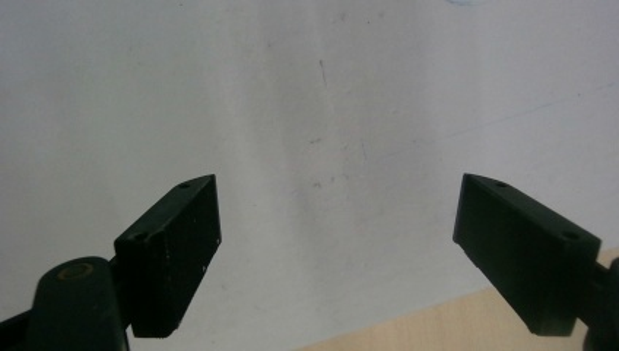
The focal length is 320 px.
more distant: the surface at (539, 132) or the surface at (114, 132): surface at (539, 132)
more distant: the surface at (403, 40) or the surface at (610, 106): surface at (610, 106)
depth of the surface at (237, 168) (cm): 19.0
